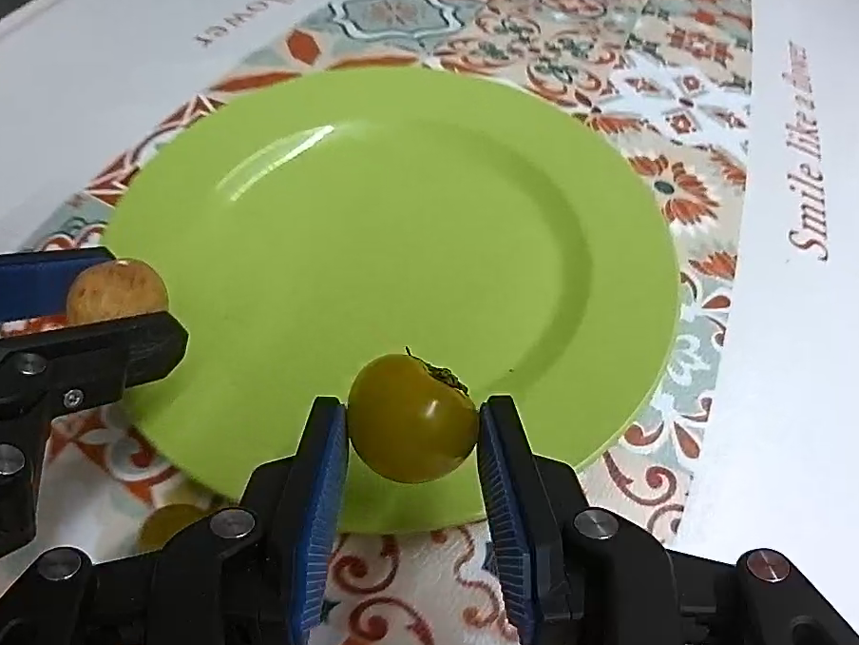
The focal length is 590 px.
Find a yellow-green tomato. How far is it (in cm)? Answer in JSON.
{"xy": [414, 419], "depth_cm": 11.4}
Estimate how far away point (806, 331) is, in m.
0.207
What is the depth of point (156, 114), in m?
0.296
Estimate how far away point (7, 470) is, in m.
0.074
